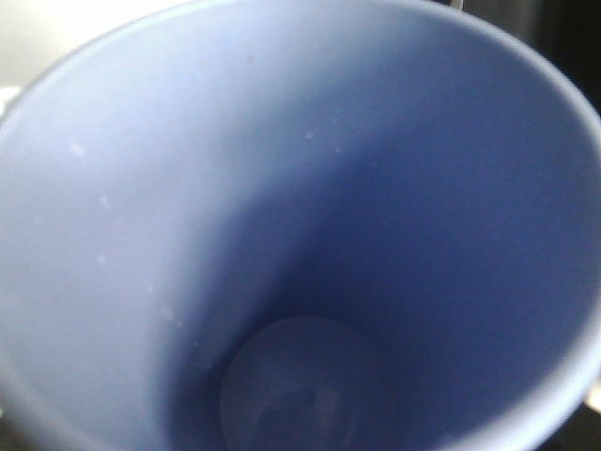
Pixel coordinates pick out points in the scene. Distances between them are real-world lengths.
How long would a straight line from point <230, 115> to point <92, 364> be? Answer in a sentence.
The direct distance between point <230, 115> and point <92, 364> works out to 2.3 in.
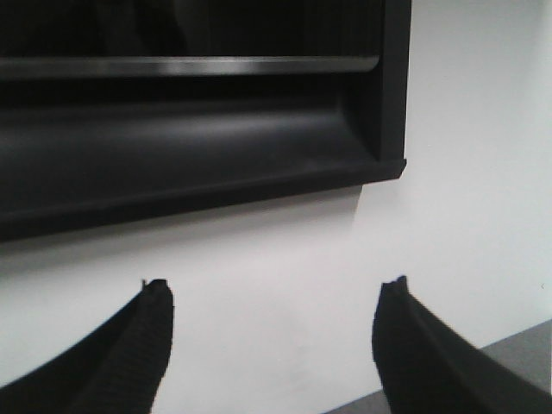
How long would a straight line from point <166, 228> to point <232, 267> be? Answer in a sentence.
The direct distance between point <166, 228> and point <232, 267> works out to 3.5 in.
